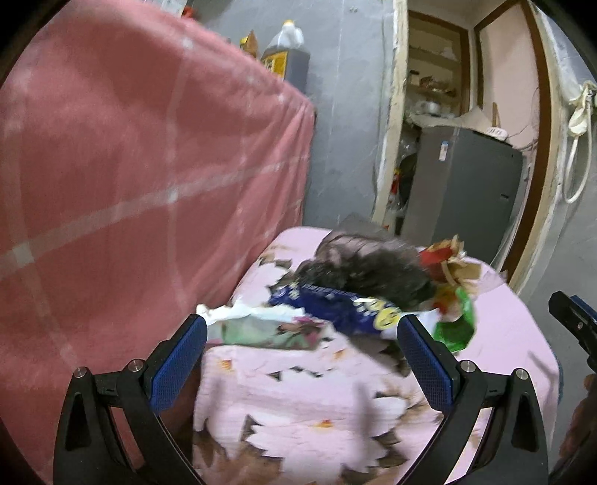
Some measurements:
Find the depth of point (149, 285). 12.5 cm
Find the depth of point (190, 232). 16.1 cm
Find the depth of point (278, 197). 36.2 cm
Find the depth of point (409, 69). 126.8 cm
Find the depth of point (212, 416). 12.6 cm
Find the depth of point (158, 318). 13.6 cm
